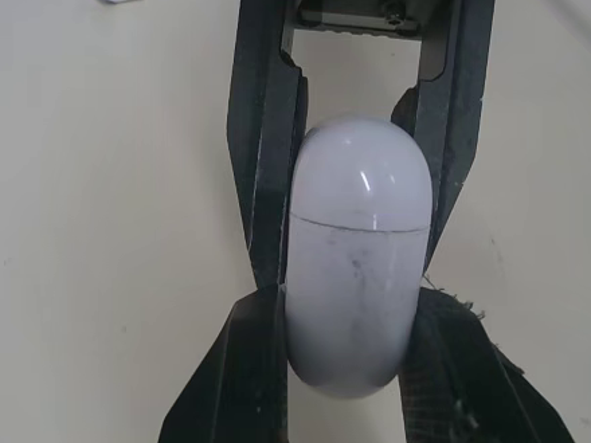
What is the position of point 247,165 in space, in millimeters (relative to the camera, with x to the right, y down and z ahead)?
(-9, -11, 106)

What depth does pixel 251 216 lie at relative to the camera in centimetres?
10.4

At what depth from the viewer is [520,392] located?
66 millimetres

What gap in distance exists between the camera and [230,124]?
0.354 ft

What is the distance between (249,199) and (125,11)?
0.22m

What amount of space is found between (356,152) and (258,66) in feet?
0.14

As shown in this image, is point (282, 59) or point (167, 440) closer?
point (167, 440)

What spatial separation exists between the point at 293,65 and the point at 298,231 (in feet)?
0.16

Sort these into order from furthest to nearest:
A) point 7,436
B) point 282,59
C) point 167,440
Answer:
point 7,436 → point 282,59 → point 167,440

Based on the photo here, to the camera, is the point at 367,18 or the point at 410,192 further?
the point at 367,18

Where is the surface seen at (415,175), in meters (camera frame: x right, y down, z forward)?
(0.017, -0.007, 0.077)

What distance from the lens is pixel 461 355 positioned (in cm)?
6.8

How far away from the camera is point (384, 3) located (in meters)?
0.12

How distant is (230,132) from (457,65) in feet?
0.15

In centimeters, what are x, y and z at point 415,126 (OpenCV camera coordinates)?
(2.4, -1.9, 10.5)

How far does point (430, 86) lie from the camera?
0.11m

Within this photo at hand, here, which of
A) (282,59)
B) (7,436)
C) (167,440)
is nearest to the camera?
(167,440)

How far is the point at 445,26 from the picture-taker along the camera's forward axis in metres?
0.11

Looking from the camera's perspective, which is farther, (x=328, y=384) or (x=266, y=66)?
(x=266, y=66)

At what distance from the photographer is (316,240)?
0.08 m

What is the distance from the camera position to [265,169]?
10.4cm

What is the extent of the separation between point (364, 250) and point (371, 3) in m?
0.08
